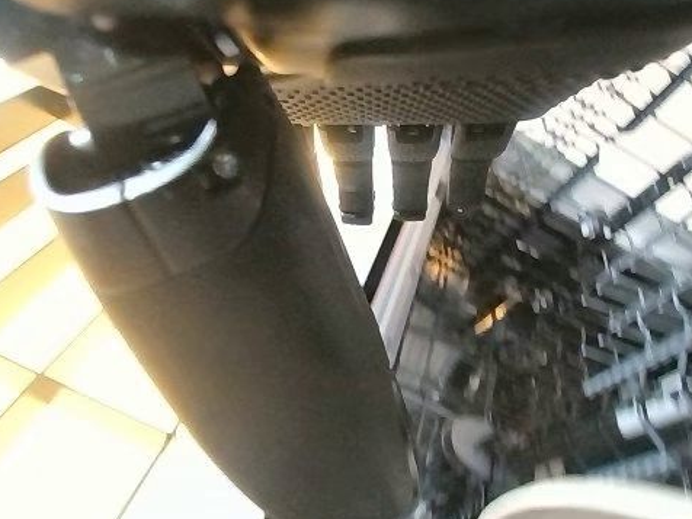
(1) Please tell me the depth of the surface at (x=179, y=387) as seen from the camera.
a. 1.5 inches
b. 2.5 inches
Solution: b.
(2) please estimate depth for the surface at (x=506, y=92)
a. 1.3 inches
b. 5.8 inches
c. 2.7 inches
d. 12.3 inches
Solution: c.
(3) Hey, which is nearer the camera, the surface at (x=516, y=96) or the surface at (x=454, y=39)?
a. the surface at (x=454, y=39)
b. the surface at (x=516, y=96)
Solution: a.
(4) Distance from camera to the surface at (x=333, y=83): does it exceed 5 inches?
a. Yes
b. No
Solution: b.
